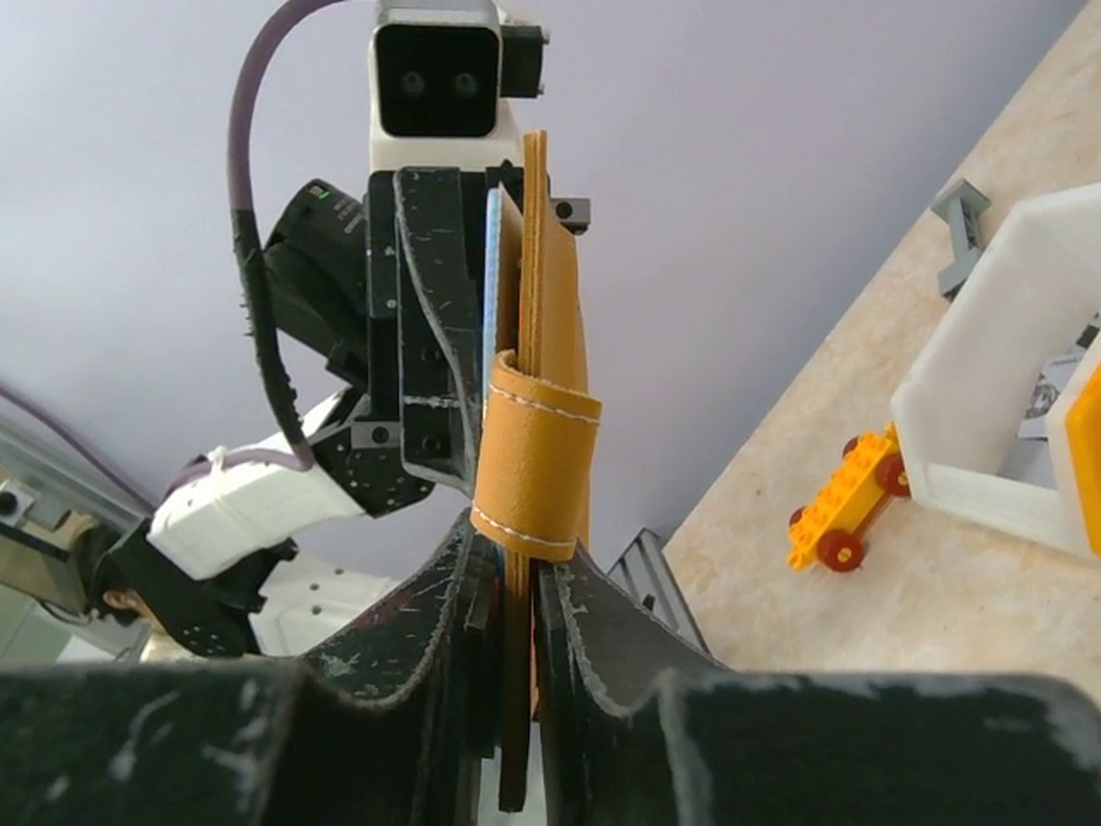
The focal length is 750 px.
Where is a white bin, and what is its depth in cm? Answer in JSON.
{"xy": [1082, 245], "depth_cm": 41.1}
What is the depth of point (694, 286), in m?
0.759
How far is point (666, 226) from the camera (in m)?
0.742
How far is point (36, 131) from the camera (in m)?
0.688
